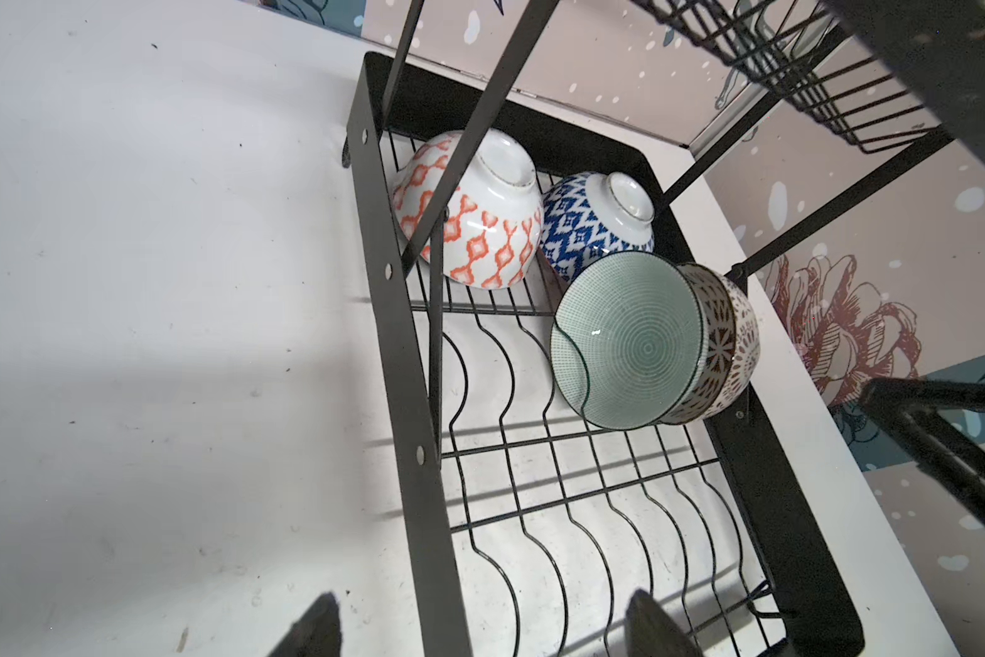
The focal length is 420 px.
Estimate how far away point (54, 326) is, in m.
0.198
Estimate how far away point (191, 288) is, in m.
0.234
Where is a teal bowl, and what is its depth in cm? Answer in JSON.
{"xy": [628, 333], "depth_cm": 30.3}
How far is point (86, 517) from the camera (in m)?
0.177
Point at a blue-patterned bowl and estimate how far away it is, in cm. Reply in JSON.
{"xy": [598, 215], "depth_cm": 32.8}
